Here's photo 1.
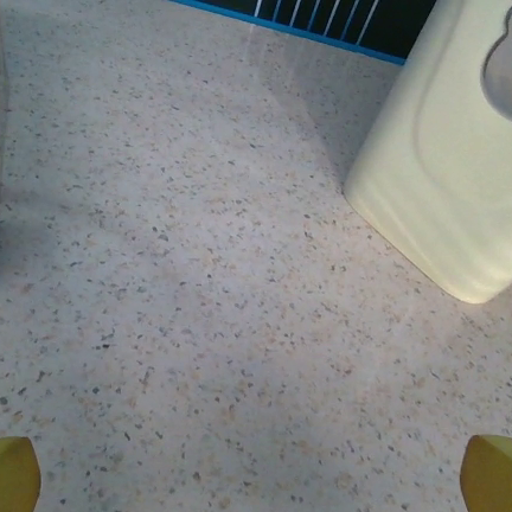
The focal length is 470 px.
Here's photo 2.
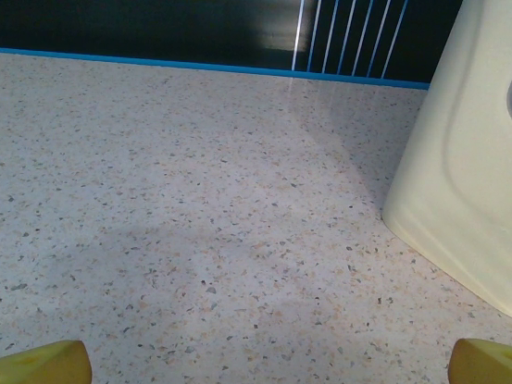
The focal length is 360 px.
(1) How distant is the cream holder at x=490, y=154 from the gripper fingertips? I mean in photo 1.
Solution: Roughly 197 millimeters.
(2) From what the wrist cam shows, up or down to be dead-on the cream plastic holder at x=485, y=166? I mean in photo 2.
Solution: I'd say up.
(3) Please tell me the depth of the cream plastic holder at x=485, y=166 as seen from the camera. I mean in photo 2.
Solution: 174 millimeters.
